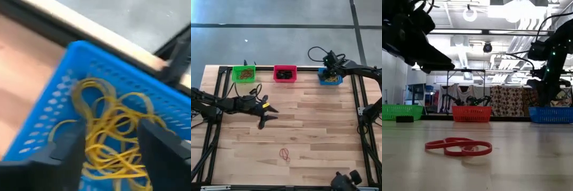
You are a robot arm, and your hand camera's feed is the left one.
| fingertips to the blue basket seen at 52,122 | 7.4 centimeters |
